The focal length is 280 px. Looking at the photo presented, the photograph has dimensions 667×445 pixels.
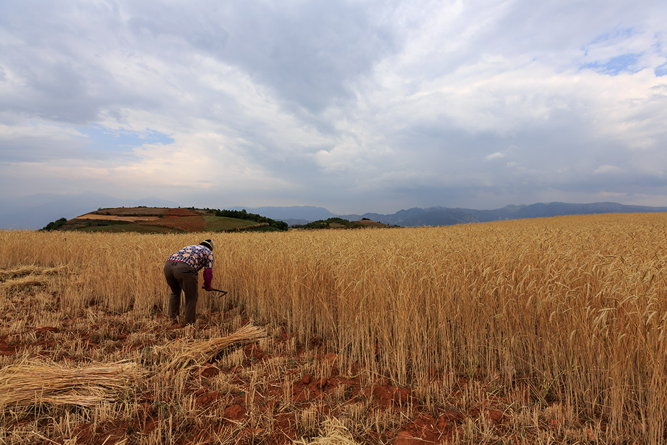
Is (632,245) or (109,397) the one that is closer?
(109,397)

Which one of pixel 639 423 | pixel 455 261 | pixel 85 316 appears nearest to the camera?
pixel 639 423

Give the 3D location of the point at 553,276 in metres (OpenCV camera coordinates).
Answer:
(2.47, 0.61, 3.14)

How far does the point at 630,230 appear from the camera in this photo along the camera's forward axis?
8227mm

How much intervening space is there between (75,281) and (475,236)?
11416 millimetres

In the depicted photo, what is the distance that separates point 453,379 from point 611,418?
1.22m

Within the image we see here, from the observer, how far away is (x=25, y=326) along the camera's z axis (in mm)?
4707

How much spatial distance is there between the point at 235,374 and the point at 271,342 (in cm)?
83

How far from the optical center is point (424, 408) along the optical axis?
2604 millimetres

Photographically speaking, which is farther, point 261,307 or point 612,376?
point 261,307

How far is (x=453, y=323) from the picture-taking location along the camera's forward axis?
3.47 m

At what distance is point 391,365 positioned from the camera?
3.33m

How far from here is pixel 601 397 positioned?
263cm

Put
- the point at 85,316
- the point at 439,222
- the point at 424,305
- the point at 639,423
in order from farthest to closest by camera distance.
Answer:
the point at 439,222 → the point at 85,316 → the point at 424,305 → the point at 639,423

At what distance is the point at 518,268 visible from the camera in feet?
12.8

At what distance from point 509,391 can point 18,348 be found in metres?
6.32

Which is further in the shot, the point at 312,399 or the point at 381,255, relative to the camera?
the point at 381,255

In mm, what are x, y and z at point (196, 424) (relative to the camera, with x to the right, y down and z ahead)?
(-1207, 1778, 2471)

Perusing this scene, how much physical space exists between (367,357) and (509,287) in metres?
1.97

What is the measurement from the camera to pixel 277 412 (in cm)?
258

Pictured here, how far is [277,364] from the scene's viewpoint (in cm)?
337

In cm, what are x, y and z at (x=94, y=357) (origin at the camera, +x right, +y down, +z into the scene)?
(-313, 177, 368)

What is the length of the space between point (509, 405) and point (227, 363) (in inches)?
120
